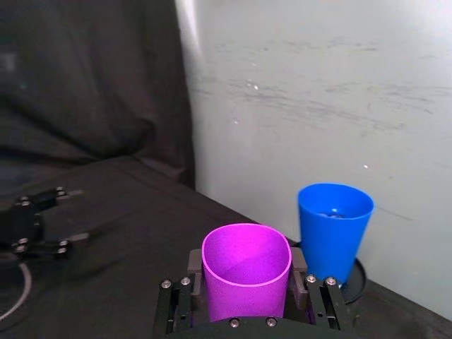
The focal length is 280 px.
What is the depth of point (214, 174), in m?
1.042
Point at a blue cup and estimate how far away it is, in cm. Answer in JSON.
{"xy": [335, 210], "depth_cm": 27.3}
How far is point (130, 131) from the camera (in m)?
0.763
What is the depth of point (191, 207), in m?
0.566
